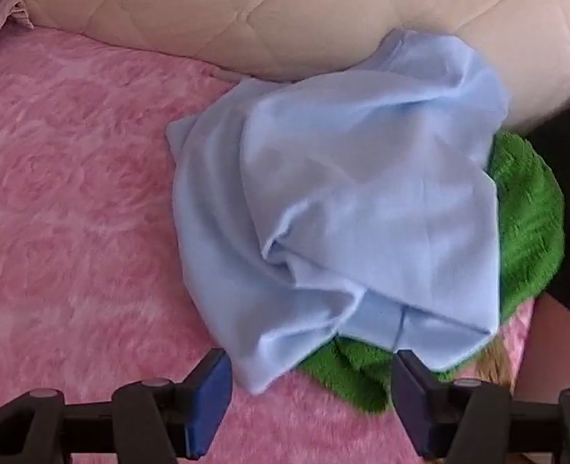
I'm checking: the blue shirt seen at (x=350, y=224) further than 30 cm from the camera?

Yes.

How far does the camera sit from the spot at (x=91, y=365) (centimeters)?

~45.3 cm.

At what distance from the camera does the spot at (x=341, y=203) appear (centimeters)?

~40.8 cm.

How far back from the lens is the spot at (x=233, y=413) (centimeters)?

~42.5 cm.

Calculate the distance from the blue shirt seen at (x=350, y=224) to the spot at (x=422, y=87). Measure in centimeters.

~18.6 cm.

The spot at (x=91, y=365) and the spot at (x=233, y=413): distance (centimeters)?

~14.2 cm.

